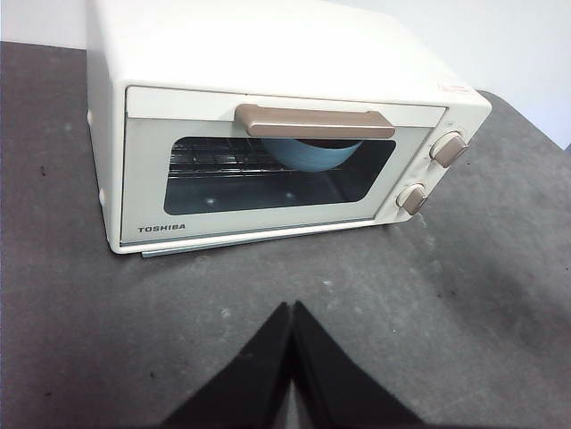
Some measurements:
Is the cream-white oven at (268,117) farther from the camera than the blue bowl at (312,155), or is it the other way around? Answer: The blue bowl is farther.
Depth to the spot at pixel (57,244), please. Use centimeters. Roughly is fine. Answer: Somewhere near 39 centimeters.
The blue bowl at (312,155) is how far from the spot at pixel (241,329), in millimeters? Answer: They're about 179 millimeters apart.
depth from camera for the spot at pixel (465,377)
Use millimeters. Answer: Approximately 432 millimeters.
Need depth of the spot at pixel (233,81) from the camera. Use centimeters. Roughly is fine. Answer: Estimated at 29 centimeters.
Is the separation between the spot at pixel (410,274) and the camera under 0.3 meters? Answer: No
